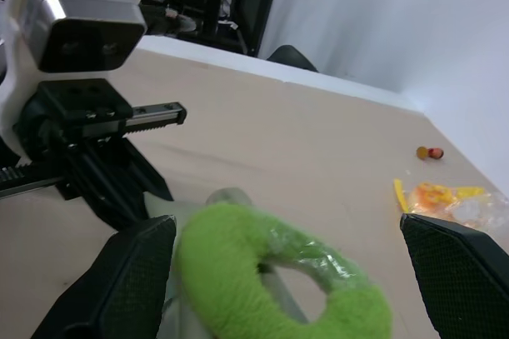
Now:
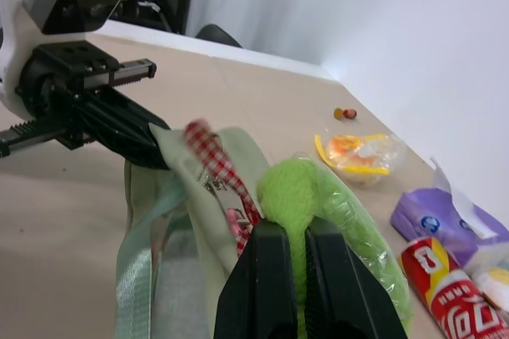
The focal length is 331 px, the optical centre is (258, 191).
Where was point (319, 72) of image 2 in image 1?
[400, 102]
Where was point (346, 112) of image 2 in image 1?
[431, 152]
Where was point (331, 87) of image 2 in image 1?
[415, 119]
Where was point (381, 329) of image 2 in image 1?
on the gripper
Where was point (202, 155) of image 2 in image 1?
moved
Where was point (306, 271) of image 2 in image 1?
on the gripper
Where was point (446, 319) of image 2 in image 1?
out of view
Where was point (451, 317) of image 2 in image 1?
out of view
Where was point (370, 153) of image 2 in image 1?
[468, 216]
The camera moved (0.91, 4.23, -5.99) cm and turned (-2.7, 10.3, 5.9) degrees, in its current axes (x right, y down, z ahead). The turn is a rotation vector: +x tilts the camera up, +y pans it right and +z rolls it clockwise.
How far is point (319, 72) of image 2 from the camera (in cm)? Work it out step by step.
Same point in image 1: (400, 102)
Lens distortion: small
Corrected for the turn = (400, 102) rotated by (2.7, -10.3, -5.9) degrees = (325, 80)
Disparity in y = 80 - 72 = 8 px, too small to triangulate
Estimated depth ≈ 92.9 cm
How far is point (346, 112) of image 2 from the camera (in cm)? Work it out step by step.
Same point in image 1: (431, 152)
Lens distortion: small
Corrected for the turn = (431, 152) rotated by (2.7, -10.3, -5.9) degrees = (357, 126)
Disparity in y = 126 - 112 = 14 px
Pixels from centre = 126 - 191 = -65 px
Depth = (focal length × move down - pixels from centre × move ahead) / disparity = (331 × 4.23 - (-65) × (-5.99)) / 14 = (1400.13 - 389.35) / 14 = 1010.78 / 14 = 72.2 cm
